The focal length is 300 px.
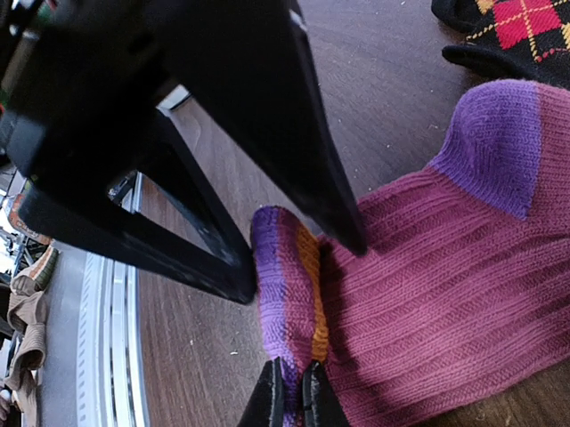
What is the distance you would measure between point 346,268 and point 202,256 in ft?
0.163

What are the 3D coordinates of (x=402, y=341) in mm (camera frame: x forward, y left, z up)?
(82, -34, -39)

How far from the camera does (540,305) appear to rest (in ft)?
0.203

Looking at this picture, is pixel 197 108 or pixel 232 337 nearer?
pixel 232 337

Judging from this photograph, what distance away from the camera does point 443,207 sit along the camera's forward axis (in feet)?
0.307

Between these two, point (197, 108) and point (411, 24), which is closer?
point (411, 24)

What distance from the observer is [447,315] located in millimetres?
77

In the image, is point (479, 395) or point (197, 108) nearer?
point (479, 395)

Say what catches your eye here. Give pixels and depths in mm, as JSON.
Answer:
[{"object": "argyle sock", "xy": [517, 27], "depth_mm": 94}]

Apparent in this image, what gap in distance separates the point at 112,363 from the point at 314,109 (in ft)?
0.779

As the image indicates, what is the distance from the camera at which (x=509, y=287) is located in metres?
0.069

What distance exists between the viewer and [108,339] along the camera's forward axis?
0.203 m

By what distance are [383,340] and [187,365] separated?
10.7cm

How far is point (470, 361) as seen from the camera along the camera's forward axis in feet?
0.220

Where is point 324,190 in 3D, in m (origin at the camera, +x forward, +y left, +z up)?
(0.065, -0.008, 0.005)

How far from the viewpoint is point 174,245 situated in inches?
3.13

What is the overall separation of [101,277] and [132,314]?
9.3 cm

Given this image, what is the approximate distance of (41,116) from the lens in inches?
1.73
